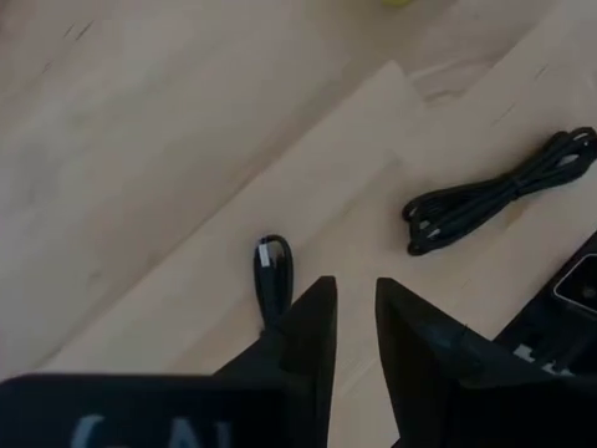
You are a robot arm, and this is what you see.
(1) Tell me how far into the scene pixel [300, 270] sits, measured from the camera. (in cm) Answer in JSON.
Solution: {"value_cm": 25.9}
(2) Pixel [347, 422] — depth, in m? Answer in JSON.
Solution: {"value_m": 0.285}
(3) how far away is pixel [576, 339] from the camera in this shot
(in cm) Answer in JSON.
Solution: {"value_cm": 26.0}
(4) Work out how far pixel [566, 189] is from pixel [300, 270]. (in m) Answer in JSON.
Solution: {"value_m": 0.216}
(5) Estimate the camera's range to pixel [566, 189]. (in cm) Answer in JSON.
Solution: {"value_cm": 29.6}
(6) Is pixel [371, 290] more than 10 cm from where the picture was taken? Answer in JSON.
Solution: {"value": true}
